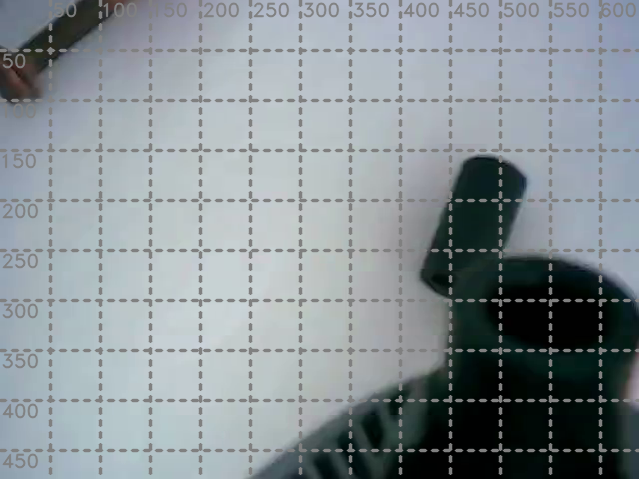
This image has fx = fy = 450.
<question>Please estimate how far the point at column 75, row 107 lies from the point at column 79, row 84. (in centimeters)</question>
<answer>1.2 cm</answer>
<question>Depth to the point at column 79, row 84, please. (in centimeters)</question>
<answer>22.5 cm</answer>
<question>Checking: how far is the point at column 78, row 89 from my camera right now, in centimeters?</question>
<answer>22.6 cm</answer>
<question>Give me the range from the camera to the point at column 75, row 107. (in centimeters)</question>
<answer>23.1 cm</answer>
